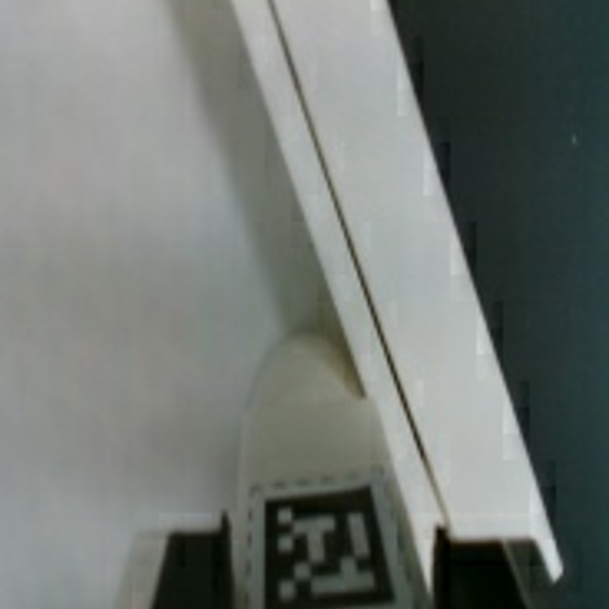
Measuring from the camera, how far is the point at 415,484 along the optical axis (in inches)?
5.01

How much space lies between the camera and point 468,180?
147 mm

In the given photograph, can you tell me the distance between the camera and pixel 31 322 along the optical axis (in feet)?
0.46

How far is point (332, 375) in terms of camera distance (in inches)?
5.09

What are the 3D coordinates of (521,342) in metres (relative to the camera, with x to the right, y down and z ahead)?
(0.064, 0.006, 0.155)

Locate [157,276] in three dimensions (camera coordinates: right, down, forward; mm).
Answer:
(-40, -4, 141)

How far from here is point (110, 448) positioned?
0.15 metres

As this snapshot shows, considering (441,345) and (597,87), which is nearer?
(441,345)

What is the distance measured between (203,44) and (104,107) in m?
0.03

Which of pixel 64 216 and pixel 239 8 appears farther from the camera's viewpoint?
pixel 64 216

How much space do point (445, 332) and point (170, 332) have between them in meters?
0.07

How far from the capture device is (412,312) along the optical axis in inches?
4.78

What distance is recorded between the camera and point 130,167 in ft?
0.45

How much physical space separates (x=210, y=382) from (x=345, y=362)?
39 millimetres

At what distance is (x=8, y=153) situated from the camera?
134 mm

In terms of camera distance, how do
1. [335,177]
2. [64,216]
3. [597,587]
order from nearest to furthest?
[335,177] → [64,216] → [597,587]

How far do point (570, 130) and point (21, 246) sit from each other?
150 mm

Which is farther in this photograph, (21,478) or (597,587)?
(597,587)

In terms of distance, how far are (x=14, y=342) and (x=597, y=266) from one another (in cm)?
16.4

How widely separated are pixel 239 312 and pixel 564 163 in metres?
0.09

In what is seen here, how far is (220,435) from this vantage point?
0.486 ft

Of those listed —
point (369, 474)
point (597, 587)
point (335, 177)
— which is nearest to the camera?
point (369, 474)

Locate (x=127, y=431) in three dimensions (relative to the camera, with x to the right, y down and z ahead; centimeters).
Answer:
(-5.0, 2.0, 14.6)
